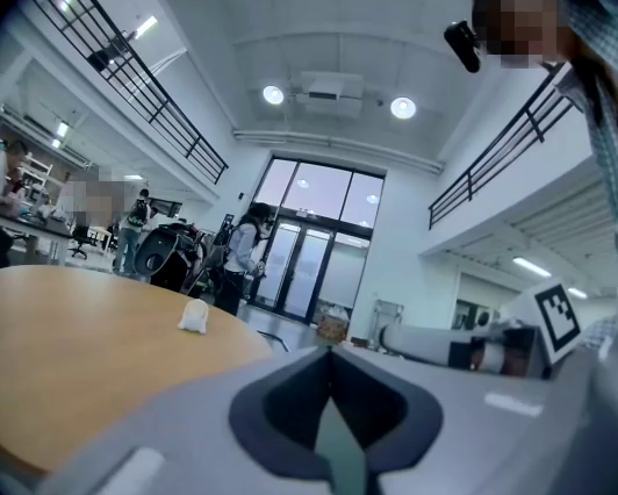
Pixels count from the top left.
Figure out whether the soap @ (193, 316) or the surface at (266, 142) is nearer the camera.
It looks like the soap @ (193, 316) is nearer.
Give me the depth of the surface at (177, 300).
Its depth is about 1.9 feet.
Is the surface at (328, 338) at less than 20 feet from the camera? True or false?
true
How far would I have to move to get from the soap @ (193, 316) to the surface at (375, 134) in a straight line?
Around 16.7 feet.
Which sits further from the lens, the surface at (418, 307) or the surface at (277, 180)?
the surface at (277, 180)
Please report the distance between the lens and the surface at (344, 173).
14.2 feet.
